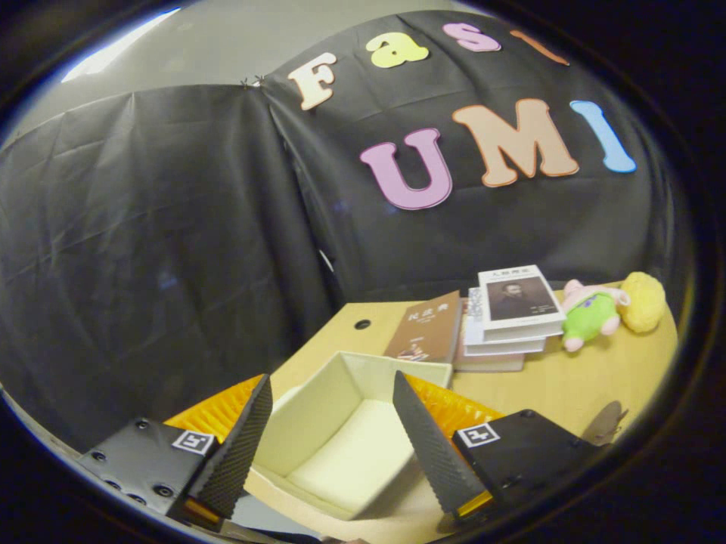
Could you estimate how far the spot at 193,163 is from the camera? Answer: 0.708m.
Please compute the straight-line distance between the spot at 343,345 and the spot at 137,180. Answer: 0.966m.
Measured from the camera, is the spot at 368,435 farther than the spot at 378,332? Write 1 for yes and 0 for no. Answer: 0
